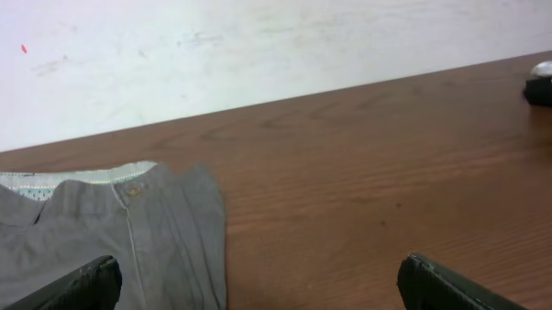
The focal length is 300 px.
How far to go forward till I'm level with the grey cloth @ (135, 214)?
About 17.5 cm
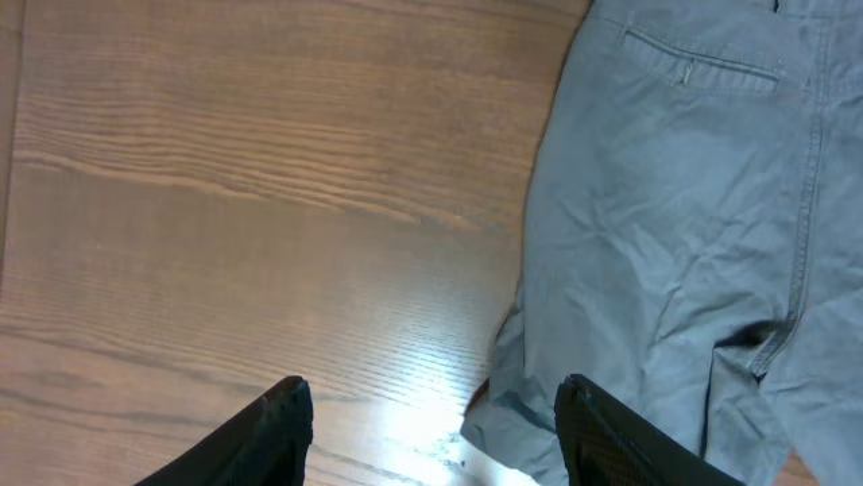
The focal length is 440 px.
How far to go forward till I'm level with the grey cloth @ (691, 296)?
About 26.1 cm
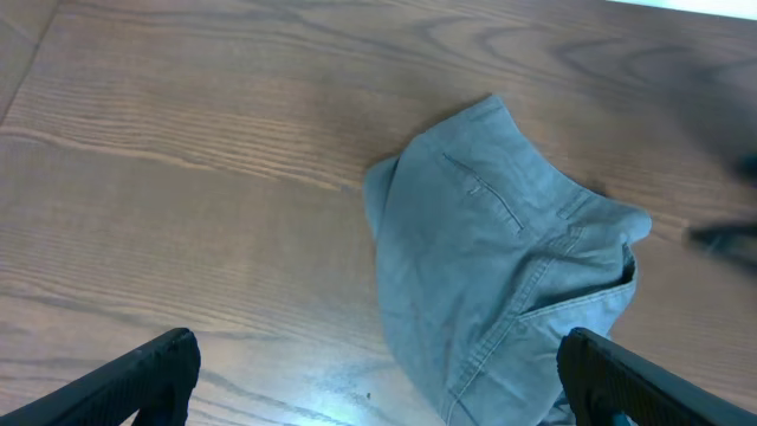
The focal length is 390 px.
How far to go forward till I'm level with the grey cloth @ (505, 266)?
About 29.3 cm
